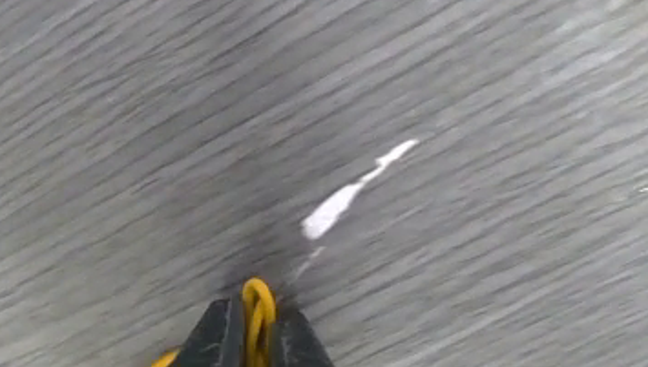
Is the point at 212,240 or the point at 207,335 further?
the point at 212,240

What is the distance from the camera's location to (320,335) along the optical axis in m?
0.151

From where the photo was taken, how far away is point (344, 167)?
0.461 feet

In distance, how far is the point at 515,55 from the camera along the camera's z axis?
13.5cm

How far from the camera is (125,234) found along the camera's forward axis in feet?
0.475

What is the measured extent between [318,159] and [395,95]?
17 millimetres

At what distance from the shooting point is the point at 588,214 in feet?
0.469

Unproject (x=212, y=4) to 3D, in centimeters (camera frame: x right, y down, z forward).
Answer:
(-1.9, -2.9, 13.2)

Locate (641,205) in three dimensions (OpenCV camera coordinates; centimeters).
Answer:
(5.6, 0.4, 14.2)

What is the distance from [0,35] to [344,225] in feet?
0.224

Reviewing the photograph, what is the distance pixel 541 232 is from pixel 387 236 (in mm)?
27

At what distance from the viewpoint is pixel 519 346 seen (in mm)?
151

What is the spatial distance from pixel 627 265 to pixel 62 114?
0.344 ft

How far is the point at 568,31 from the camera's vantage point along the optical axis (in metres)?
0.134

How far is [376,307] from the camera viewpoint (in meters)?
0.149

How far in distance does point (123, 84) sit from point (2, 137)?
2.5 centimetres

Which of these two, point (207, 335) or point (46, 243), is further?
point (46, 243)

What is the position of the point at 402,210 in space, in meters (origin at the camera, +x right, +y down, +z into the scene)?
(0.014, 0.005, 0.143)

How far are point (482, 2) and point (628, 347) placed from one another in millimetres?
71

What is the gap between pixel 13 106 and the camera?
138mm
